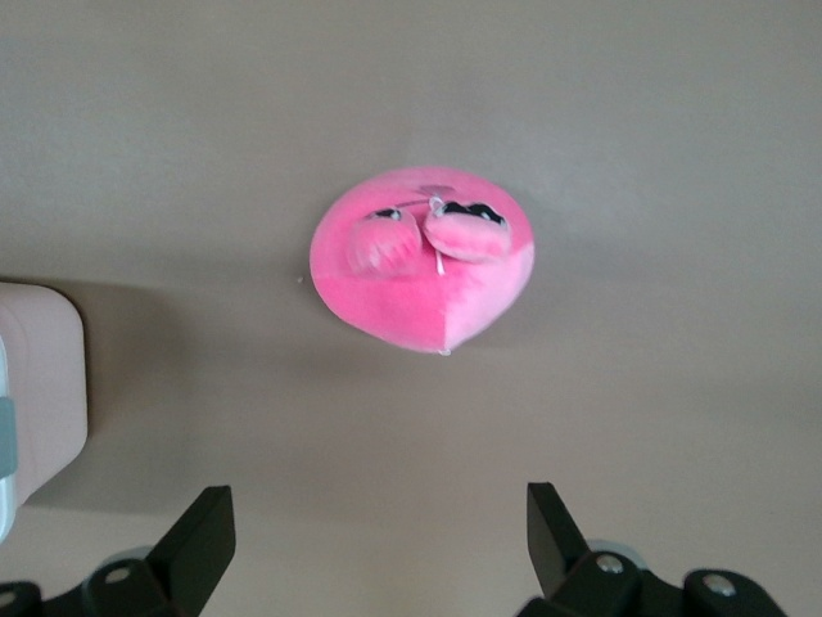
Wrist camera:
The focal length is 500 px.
camera image wise should i go up or down to be aiming at the toy near (424, 251)
Use a full sentence. -> To point right at the toy near (424, 251), the image-frame shift for the gripper is up.
Robot self-check: advance 9 centimeters in gripper direction; still short of the toy near (424, 251)? -> yes
Measure the sideways offset of the toy near (424, 251) from the jaws. Use a full sentence. -> The lateral offset of the toy near (424, 251) from the gripper fingertips is 2.0 centimeters to the right.
